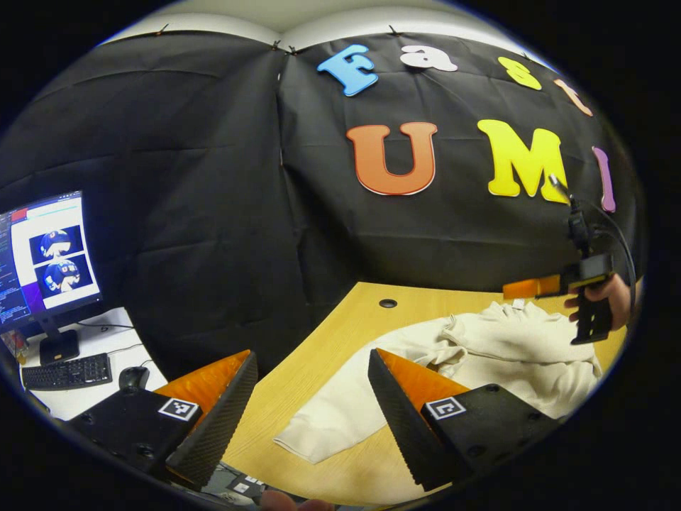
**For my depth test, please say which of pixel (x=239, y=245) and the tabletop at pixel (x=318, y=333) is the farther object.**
That would be pixel (x=239, y=245).

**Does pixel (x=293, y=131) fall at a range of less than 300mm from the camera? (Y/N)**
N

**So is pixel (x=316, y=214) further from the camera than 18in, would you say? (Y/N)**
Y

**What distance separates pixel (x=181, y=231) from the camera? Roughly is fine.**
It's about 54cm away.

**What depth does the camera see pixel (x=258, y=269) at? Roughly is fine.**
Around 74cm.

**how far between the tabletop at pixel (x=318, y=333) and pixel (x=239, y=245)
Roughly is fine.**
Close to 42cm.

